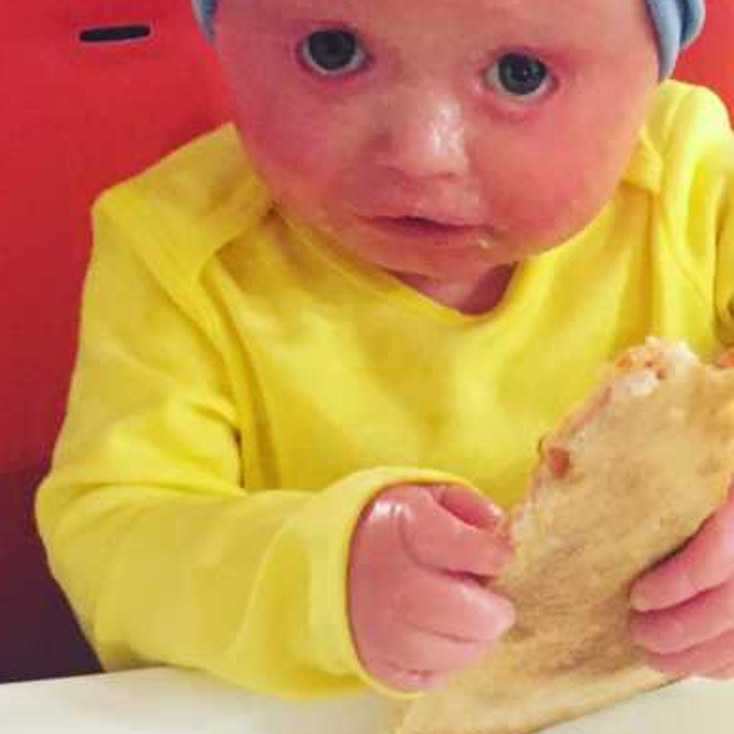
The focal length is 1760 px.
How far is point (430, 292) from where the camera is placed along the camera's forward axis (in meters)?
0.72

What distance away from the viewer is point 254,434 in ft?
2.40

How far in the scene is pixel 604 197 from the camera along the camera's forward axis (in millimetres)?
633

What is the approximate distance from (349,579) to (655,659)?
0.35 feet

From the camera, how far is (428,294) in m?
0.72

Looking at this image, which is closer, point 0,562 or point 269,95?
point 269,95

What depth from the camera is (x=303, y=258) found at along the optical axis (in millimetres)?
719

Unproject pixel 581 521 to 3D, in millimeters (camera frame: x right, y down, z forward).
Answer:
(65, 47, 539)

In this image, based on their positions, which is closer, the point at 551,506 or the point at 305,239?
the point at 551,506

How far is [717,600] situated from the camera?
22.6 inches

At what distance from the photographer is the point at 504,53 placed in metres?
0.57

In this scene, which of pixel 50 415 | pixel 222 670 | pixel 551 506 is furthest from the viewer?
pixel 50 415

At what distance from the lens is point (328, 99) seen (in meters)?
0.58

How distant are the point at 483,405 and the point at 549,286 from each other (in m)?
0.06

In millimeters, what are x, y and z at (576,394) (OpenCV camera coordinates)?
(86, 11, 726)

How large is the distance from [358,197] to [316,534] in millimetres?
113

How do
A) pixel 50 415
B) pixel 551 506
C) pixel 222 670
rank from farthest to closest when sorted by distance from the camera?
1. pixel 50 415
2. pixel 222 670
3. pixel 551 506

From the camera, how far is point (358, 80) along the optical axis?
1.88 feet

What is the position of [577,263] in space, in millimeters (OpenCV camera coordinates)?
(88, -43, 734)

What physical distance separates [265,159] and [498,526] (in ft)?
0.52

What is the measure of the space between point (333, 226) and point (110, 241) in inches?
5.1

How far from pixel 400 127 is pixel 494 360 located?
17 centimetres

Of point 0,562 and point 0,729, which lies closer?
point 0,729
